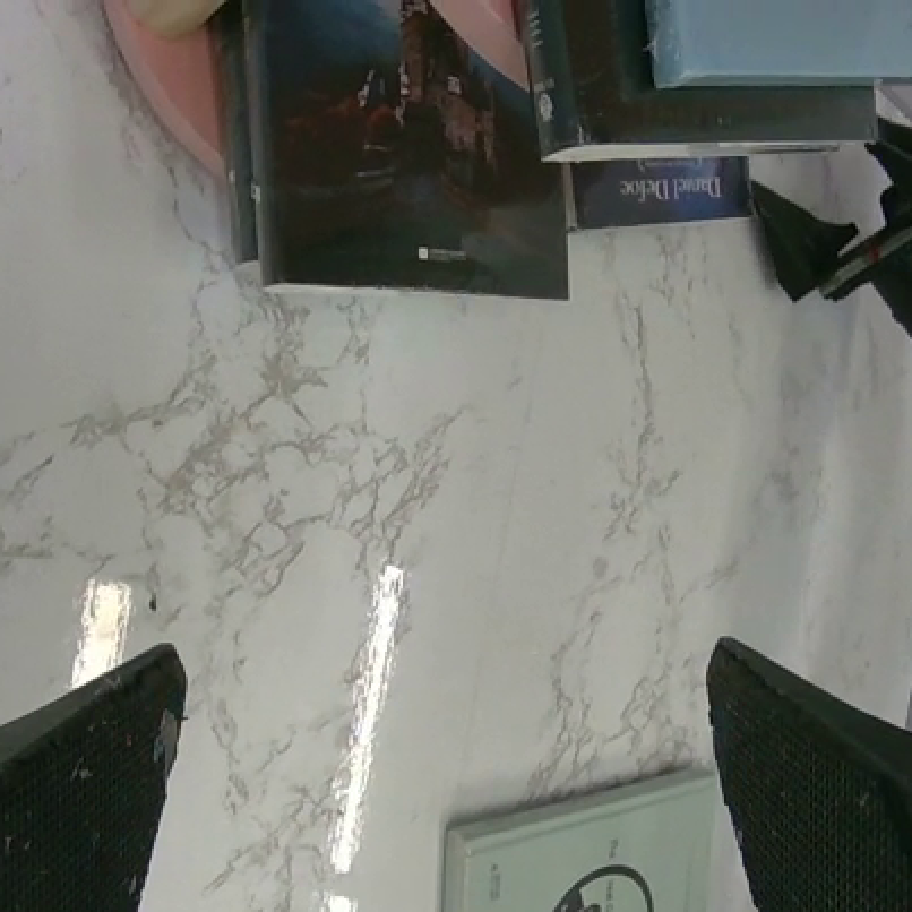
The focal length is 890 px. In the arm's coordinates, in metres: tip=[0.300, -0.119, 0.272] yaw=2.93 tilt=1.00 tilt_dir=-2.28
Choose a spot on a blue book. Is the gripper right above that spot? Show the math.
Blue book: pixel (713, 44)
Where the gripper would land: (59, 569)
Error right in the image: about 0.111 m
Error up in the image: about 0.148 m
Image right, in the arm's axes = (cos(yaw), sin(yaw)) = (cos(2.93), sin(2.93)) = (-0.978, 0.210)
Image up, in the arm's axes = (-sin(yaw), cos(yaw)) = (-0.210, -0.978)
Move = error right * image right + error up * image up = 0.111 * (-0.978, 0.210) + 0.148 * (-0.210, -0.978) = (-0.140, -0.121) m
Goal = tip + move = (0.300, -0.119) + (-0.140, -0.121) = (0.160, -0.240) m
Length of the move = sqrt((-0.140)^2 + (-0.121)^2) = 0.185 m
Lined up (within 0.02 m)? 0.185 >= 0.02, so no
